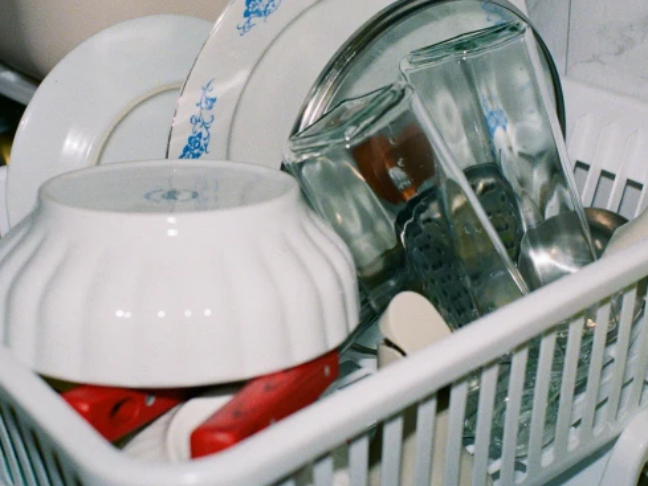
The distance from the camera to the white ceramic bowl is 691 mm.
